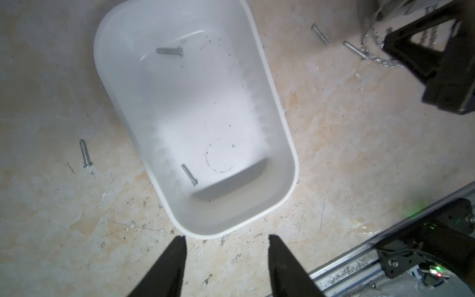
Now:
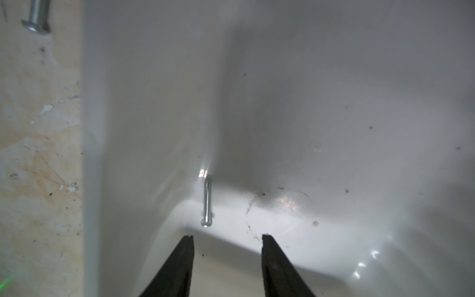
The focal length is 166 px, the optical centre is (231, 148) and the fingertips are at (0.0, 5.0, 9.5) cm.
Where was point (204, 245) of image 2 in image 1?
[204, 195]
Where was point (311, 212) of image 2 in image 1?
[228, 143]
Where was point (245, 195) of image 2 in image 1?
[201, 158]
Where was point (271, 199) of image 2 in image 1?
[211, 152]
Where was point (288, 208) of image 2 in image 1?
[219, 149]
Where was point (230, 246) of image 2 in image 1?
[214, 185]
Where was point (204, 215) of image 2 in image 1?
[193, 182]
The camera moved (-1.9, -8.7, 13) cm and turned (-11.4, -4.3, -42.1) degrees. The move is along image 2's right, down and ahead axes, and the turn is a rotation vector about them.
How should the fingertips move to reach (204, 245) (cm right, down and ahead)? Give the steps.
In image 1: (204, 195)
Lens distortion: small
Corrected for the turn = (204, 195) rotated by (11.4, 4.3, 42.1) degrees = (204, 139)
Disparity in y = 139 - 245 = -106 px
Pixels from centre = 139 - 148 = -9 px
Depth = (focal length * move down - pixels from centre * move ahead) / disparity = (166 * (-8.7) - (-9) * 13) / (-106) = (-1444.2 - (-117)) / (-106) = -1327.2 / (-106) = 12.5 cm
Right of the camera ≈ -2.0 cm
Down from the camera ≈ 6.8 cm
Offset = (right, down, depth) - fingertips = (-2.0, 6.8, 12.5) - (0.0, 5.0, 9.5) = (-2.0, 1.8, 3.0) cm
Between the fingers? no
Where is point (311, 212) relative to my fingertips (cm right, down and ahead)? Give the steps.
In image 1: (228, 143)
Lens distortion: small
Corrected for the turn = (228, 143) rotated by (11.4, 4.3, 42.1) degrees = (256, 116)
Disparity in y = 116 - 212 = -96 px
Pixels from centre = 116 - 148 = -32 px
Depth = (focal length * move down - pixels from centre * move ahead) / disparity = (166 * (-8.7) - (-32) * 13) / (-96) = (-1444.2 - (-416)) / (-96) = -1028.2 / (-96) = 10.7 cm
Right of the camera ≈ 5.1 cm
Down from the camera ≈ 3.9 cm
Offset = (right, down, depth) - fingertips = (5.1, 3.9, 10.7) - (0.0, 5.0, 9.5) = (5.1, -1.1, 1.2) cm
Between the fingers? no
